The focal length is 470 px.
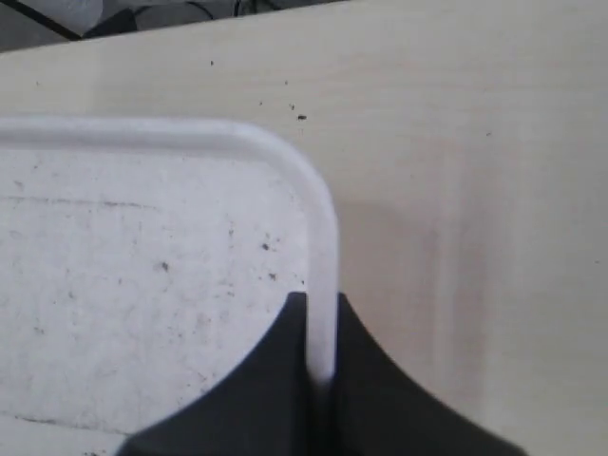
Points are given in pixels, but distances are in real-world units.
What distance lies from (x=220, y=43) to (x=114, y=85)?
7.5 centimetres

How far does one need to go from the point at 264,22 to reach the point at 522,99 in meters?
0.14

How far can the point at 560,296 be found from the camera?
0.19 m

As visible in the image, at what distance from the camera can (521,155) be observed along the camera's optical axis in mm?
206

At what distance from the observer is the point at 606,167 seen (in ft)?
0.64

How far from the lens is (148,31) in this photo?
284 mm

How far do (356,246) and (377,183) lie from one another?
0.03 meters

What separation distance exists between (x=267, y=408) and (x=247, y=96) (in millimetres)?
212

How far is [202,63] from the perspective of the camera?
0.27m

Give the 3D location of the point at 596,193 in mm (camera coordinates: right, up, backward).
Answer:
(120, 7, -194)

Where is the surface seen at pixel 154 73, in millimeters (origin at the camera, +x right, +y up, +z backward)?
(-88, 81, -280)

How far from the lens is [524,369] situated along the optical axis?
0.20 metres

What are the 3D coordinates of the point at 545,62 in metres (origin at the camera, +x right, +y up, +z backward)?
(0.106, 0.065, -0.207)

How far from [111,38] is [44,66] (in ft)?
0.18

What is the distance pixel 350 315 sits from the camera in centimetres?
10.2

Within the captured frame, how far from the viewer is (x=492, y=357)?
0.20 metres

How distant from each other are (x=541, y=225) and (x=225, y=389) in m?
0.17

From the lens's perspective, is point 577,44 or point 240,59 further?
point 240,59

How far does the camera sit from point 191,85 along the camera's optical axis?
27.0cm

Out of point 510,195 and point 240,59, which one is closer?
point 510,195

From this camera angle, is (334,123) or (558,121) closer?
(558,121)
